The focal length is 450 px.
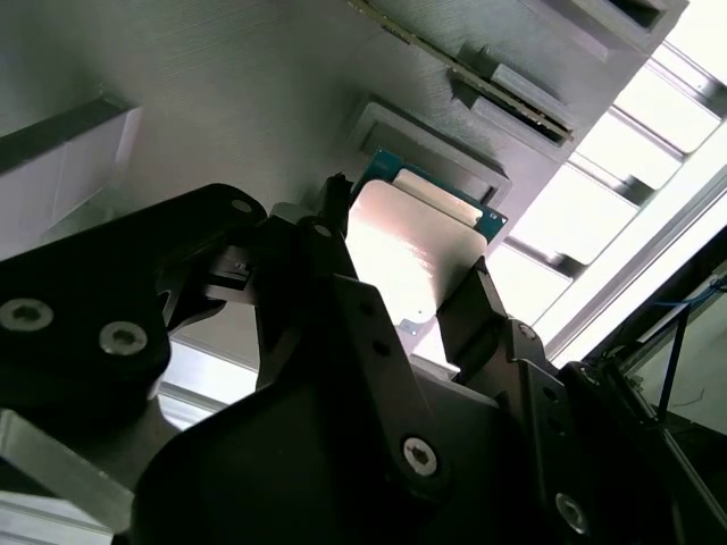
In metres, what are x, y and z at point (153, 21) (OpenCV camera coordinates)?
(-0.065, -0.077, 0.139)

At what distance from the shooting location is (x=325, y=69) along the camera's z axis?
14.7cm

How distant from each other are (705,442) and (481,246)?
1.73 m

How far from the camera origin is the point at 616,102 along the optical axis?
0.16 meters

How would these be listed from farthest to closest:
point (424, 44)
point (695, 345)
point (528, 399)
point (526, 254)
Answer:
point (695, 345), point (526, 254), point (424, 44), point (528, 399)

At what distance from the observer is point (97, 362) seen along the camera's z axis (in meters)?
0.06

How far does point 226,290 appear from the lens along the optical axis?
0.12 meters

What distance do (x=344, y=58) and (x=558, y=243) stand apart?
0.373ft

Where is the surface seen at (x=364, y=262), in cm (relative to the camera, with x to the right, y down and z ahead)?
(0.1, -0.2, 14.9)

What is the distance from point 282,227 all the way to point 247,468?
0.246ft

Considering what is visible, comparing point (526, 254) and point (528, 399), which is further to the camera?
point (526, 254)

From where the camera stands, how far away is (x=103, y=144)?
143 mm

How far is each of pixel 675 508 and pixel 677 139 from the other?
13.9 cm

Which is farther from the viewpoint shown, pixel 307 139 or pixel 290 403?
pixel 307 139

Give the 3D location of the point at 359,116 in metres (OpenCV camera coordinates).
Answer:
(-0.001, -0.050, 0.146)

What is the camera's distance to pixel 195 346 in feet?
0.68

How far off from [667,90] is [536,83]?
1.96 inches

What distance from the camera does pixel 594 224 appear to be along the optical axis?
183mm

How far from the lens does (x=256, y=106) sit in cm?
15.3

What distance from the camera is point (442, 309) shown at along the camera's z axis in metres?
0.16

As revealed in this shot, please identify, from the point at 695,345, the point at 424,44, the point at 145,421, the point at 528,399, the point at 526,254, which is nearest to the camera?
the point at 145,421

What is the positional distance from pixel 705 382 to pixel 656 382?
0.16 metres

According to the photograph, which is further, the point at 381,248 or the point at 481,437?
the point at 381,248
